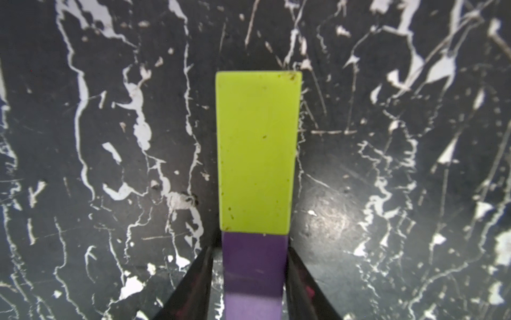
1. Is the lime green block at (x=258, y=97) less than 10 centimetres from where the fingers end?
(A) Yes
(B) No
(A) Yes
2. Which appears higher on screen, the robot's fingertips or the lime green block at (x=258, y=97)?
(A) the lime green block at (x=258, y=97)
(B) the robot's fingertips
(A) the lime green block at (x=258, y=97)
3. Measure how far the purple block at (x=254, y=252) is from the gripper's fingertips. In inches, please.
0.7 inches
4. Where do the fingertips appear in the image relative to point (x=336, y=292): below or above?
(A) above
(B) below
(A) above
